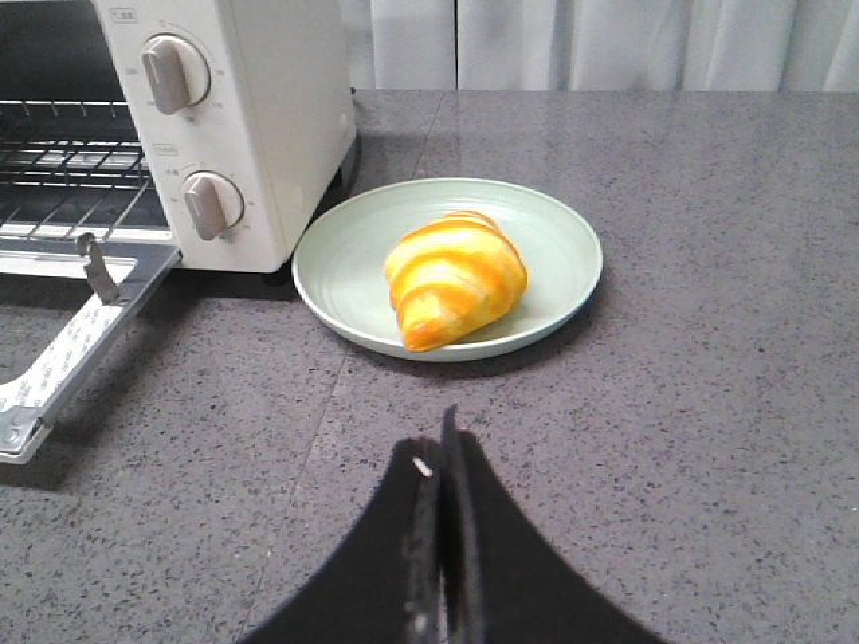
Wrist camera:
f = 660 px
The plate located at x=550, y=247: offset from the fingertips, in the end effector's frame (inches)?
It's 3.1 in to the right, 1.9 in down and 13.2 in forward in the gripper's frame.
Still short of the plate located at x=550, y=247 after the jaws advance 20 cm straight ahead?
yes
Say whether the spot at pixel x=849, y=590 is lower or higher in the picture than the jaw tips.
The spot at pixel x=849, y=590 is lower in the picture.
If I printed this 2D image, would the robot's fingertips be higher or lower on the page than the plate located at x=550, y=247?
In the 2D image, the robot's fingertips appear lower than the plate located at x=550, y=247.
